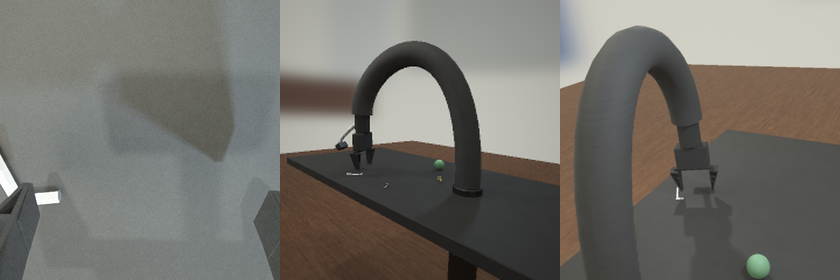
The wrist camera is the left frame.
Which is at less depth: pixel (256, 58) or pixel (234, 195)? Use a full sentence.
In the depth comparison of pixel (256, 58) and pixel (234, 195), the closer one is pixel (256, 58).
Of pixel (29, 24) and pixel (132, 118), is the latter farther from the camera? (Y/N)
Y
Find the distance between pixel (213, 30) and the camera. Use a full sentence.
The camera sees pixel (213, 30) at a depth of 8.3cm.
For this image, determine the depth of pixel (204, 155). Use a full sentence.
The camera sees pixel (204, 155) at a depth of 11.4cm.
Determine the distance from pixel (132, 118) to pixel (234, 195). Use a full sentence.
The vector from pixel (132, 118) to pixel (234, 195) has a length of 6.2cm.
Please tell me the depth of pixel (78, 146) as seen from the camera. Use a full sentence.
Pixel (78, 146) sits 10.7cm from the camera.
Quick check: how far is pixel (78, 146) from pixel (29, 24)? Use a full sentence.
The Euclidean distance from pixel (78, 146) to pixel (29, 24) measures 4.5cm.
